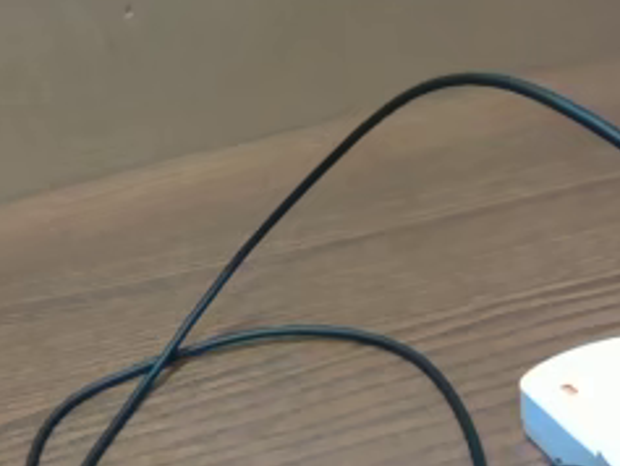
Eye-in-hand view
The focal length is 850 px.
[request] Which is at less depth: pixel 139,331 or pixel 71,37?
[reply] Should be pixel 139,331.
[request] Can you measure pixel 398,401 to pixel 273,22?
[reply] Just about 32.4 cm.
[request] Which is closer: pixel 398,401, pixel 273,22?
[reply] I'd say pixel 398,401.
[request] does the camera sit more than 80 cm from pixel 474,197
Write 1 for yes and 0 for no.
[reply] 0
[request] Camera distance of pixel 51,409?
[reply] Roughly 40.1 cm from the viewpoint.
[request] What's the depth to pixel 414,352?
[reply] Its depth is about 40.3 cm.
[request] Estimate the true distance between pixel 474,197 and pixel 414,352.
[reply] About 14.5 cm.
